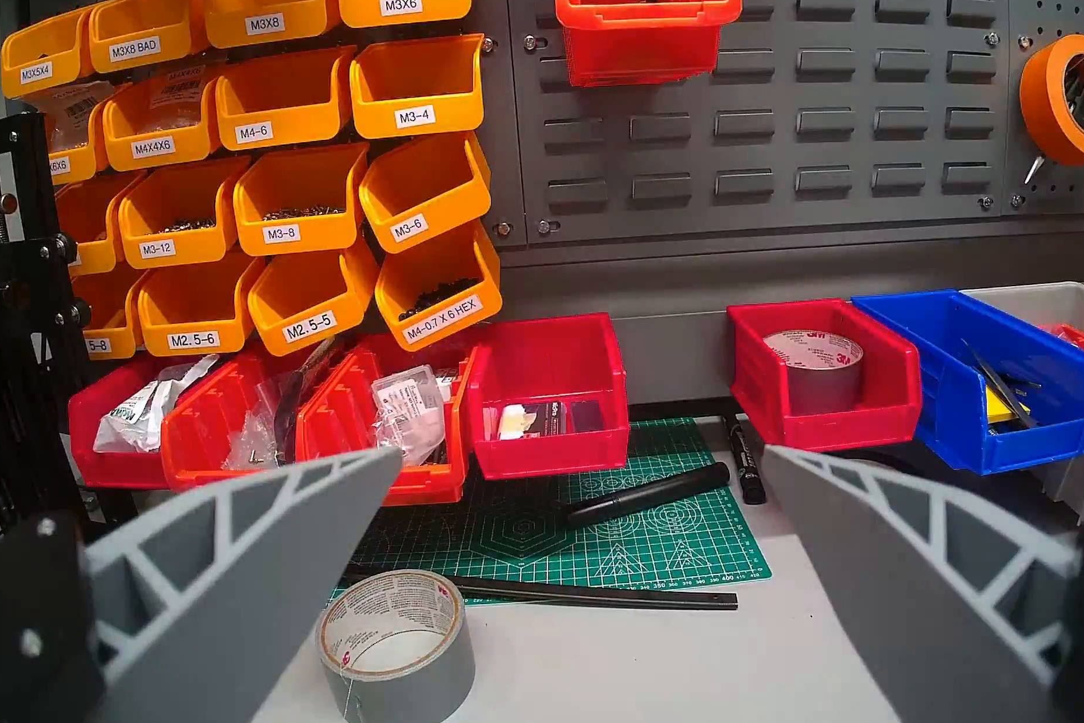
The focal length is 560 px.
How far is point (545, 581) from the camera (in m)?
0.405
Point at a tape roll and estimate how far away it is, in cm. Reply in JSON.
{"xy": [391, 639], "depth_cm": 34.5}
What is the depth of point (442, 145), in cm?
43.8
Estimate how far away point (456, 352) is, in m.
0.478
